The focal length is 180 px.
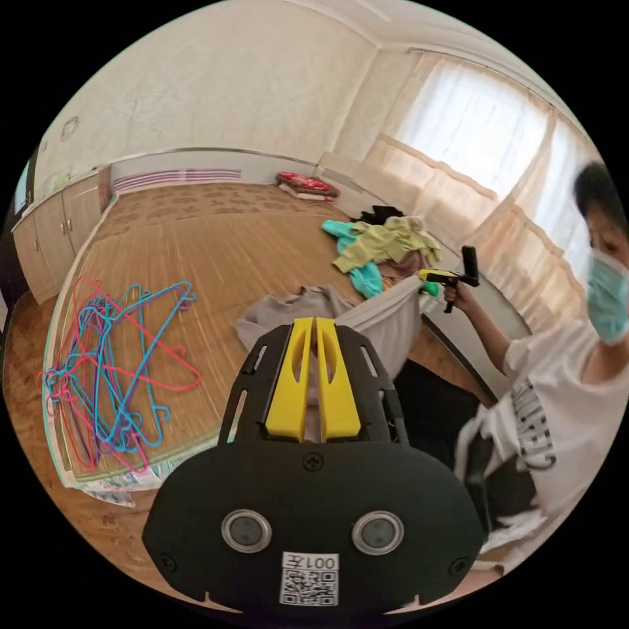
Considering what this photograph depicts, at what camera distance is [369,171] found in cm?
147.6

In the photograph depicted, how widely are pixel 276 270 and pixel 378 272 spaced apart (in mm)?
442

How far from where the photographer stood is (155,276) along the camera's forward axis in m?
0.445

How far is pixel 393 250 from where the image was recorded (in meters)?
0.791

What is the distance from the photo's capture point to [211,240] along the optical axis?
660 mm

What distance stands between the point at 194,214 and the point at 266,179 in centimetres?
123.8

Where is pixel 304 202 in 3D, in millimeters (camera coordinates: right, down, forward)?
(-124, -1050, 1490)

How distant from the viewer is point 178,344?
0.350 meters

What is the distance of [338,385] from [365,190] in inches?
80.21

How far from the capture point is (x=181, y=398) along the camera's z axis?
11.13 inches

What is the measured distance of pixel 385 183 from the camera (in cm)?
141.6

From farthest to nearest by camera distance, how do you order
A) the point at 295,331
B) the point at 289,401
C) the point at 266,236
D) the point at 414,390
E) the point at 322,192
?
1. the point at 322,192
2. the point at 266,236
3. the point at 414,390
4. the point at 295,331
5. the point at 289,401

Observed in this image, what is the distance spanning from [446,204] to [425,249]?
86.5cm

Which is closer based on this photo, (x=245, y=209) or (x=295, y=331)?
(x=295, y=331)

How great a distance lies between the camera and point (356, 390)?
0.245 feet

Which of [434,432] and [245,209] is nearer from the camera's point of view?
[434,432]

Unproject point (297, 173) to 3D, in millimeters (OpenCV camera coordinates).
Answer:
(-245, -1692, 1773)

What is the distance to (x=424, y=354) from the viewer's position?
145.7cm

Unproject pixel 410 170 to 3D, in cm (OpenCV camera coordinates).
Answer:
(83.7, -133.7, 122.8)

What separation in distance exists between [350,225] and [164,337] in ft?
3.478

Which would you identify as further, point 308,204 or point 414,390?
point 308,204

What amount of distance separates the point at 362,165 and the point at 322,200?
1.922ft

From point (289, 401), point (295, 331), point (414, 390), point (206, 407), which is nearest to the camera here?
point (289, 401)
